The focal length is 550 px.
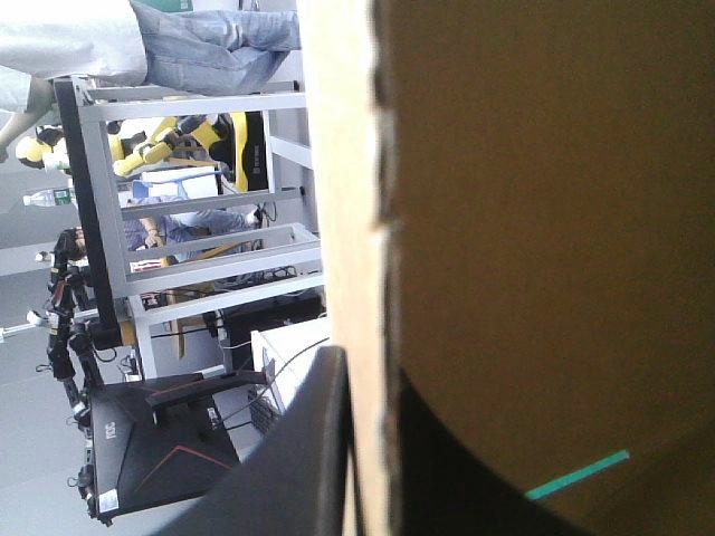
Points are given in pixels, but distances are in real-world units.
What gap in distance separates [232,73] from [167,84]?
0.845ft

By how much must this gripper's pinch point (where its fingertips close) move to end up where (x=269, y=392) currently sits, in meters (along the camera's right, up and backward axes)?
(-0.283, -0.490, -1.769)

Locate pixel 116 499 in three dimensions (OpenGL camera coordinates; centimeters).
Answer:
(-61.0, -67.4, -144.7)

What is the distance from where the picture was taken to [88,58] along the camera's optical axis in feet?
5.94

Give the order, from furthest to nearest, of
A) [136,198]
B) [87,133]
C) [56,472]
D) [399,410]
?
[136,198] > [56,472] > [87,133] > [399,410]

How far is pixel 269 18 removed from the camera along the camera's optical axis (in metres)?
2.27

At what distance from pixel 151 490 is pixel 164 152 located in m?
2.15

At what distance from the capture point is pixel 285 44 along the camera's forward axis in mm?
2327

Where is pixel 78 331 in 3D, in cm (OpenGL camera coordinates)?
(-93.6, -31.2, -190.7)

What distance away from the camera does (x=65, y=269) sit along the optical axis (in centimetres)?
202.9

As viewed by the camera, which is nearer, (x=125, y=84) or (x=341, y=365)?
(x=341, y=365)

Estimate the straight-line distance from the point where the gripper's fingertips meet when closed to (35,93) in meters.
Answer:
1.89

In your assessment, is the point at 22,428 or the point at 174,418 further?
the point at 22,428

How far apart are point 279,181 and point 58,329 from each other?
5.241ft

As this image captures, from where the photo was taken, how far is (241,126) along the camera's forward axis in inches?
125.76

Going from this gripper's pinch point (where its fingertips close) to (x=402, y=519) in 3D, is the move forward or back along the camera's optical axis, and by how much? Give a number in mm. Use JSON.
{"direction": "back", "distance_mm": 59}

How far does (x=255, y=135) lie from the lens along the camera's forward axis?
323.1 cm

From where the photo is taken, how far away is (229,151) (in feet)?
11.29

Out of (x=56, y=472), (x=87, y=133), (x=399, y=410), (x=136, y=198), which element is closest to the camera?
(x=399, y=410)

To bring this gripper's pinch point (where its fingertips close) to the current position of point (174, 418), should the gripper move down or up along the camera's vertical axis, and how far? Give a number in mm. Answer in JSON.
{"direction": "down", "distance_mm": 542}

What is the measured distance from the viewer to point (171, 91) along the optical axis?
2.16 metres

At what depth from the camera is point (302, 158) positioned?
2.73 metres

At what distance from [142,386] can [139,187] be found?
6.423 feet

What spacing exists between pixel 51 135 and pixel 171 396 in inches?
68.69

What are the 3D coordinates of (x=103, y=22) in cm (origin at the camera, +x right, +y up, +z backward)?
(-81.0, 70.8, -181.6)

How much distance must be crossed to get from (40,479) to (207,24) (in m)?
2.13

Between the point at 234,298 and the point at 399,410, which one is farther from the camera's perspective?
the point at 234,298
